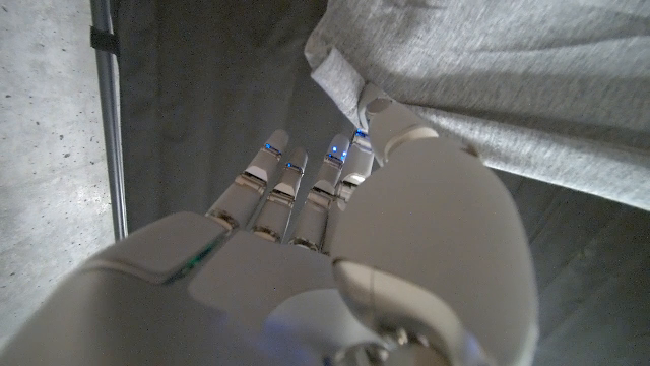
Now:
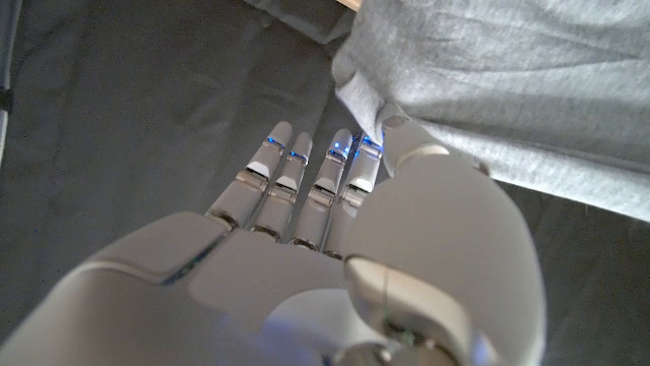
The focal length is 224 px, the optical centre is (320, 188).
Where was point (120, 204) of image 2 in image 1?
[215, 129]
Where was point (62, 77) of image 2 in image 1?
[150, 15]
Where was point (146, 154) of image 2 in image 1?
[230, 80]
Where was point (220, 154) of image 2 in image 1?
[293, 71]
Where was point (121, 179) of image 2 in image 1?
[212, 107]
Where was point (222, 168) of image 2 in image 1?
[296, 85]
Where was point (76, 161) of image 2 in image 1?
[174, 94]
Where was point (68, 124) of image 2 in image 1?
[162, 61]
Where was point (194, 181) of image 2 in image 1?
[273, 101]
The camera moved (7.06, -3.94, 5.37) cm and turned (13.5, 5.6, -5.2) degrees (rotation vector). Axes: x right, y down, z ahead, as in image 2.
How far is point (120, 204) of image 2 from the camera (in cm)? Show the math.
In image 1: (215, 129)
Lens distortion: small
With the camera's turn undone = (215, 129) rotated by (-13.5, -5.6, 5.2) degrees = (195, 171)
Parallax in x = 195 − 120 = 75 px
Pixels from centre = 195 − 320 = -125 px
Depth = (focal length × move right − pixels from centre × move ahead) ÷ parallax = (224 × 7.06 − (-125) × 5.37) ÷ 75 = (1581.44 − (-671.25)) ÷ 75 = 2252.69 ÷ 75 = 30.0 cm
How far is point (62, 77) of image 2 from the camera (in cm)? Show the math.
In image 1: (150, 15)
Lens distortion: small, but non-square pixels can throw off triangulation
Depth ≈ 27.9 cm
